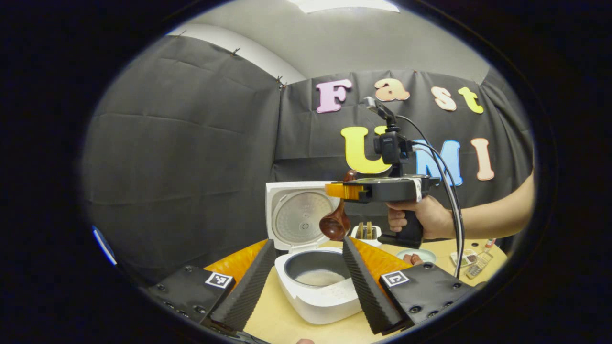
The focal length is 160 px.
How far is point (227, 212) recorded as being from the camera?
2.550ft

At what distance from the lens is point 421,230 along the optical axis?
0.161m

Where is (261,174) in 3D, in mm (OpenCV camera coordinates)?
(-315, 10, 1029)

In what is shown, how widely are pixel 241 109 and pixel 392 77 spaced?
3.763 ft

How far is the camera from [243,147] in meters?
0.903

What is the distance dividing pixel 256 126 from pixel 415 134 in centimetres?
107.2

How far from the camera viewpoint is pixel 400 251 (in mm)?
592

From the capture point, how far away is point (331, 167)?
985 millimetres

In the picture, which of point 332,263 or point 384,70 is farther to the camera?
point 384,70

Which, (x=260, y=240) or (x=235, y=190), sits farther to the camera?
(x=260, y=240)

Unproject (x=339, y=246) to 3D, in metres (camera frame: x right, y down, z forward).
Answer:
(0.201, 0.512, 0.824)

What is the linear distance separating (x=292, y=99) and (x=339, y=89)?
16.01 inches

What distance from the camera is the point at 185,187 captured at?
57.7 centimetres

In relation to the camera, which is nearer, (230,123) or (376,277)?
(376,277)

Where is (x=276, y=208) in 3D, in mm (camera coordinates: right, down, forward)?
(-85, 112, 410)

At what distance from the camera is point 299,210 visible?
46.1 cm

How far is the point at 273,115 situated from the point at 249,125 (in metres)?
0.277

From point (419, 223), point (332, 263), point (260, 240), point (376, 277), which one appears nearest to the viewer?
point (376, 277)

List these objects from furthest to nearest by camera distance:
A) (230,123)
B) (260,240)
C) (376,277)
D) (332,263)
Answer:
(260,240) → (230,123) → (332,263) → (376,277)

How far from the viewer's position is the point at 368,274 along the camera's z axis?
0.241ft

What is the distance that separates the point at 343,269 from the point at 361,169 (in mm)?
656

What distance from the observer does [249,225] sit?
89.8 centimetres

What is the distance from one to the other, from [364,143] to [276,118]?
0.728 metres
